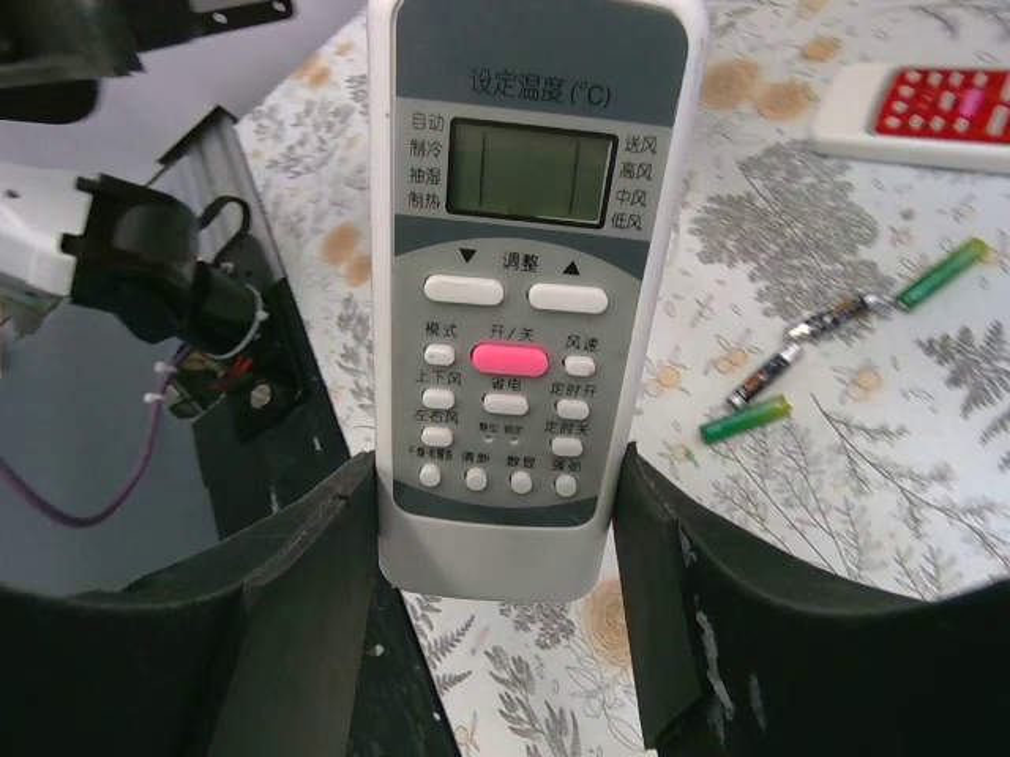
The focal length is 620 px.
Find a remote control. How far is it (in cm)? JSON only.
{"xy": [531, 122], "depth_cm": 9.5}
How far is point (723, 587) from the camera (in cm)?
7.3
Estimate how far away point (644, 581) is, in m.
0.11
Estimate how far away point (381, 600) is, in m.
0.37
